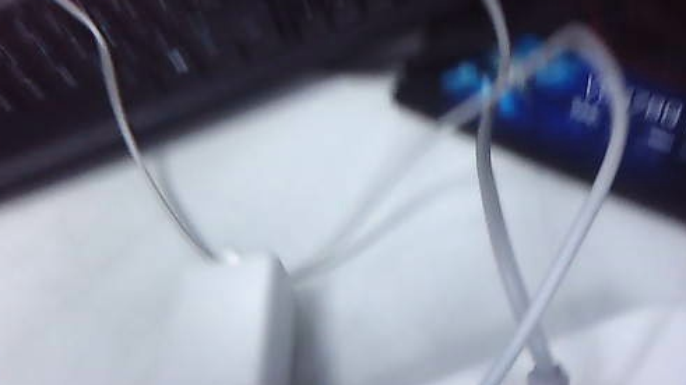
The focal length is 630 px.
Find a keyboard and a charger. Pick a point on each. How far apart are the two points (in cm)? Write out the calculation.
Keyboard: pixel (210, 17), depth ≈ 35.6 cm
Charger: pixel (227, 352), depth ≈ 24.2 cm
Offset across the image ≈ 17.6 cm
Depth offset = 35.6 - 24.2 = 11.4 cm
Total distance = √(offset across the image² + depth offset²) = √(17.6² + 11.4²) = 21.0 cm
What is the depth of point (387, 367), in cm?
27.1
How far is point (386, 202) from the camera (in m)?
0.314
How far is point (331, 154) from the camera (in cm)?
33.6
